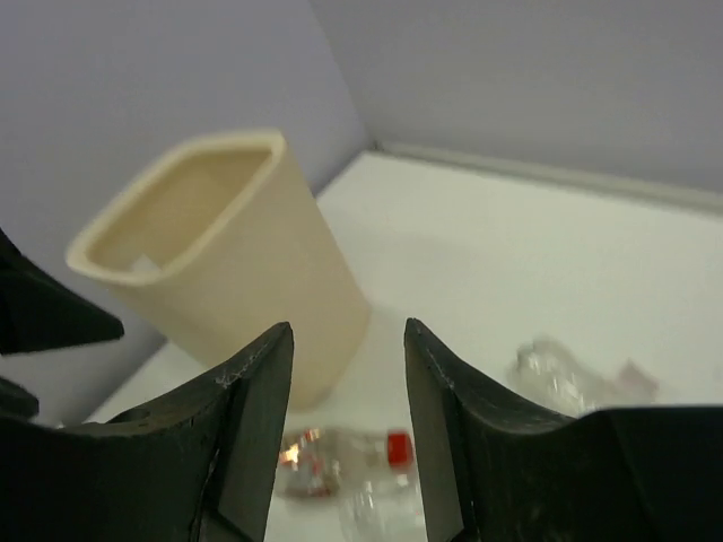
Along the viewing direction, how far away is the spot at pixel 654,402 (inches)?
14.5
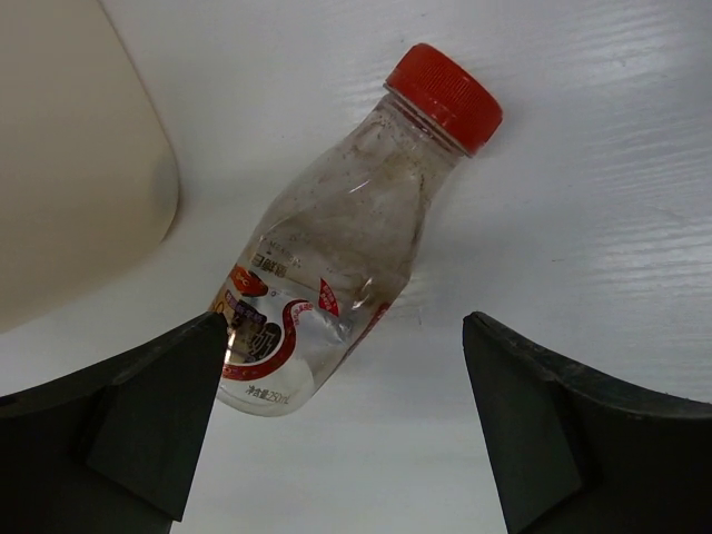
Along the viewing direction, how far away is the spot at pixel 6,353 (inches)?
11.4
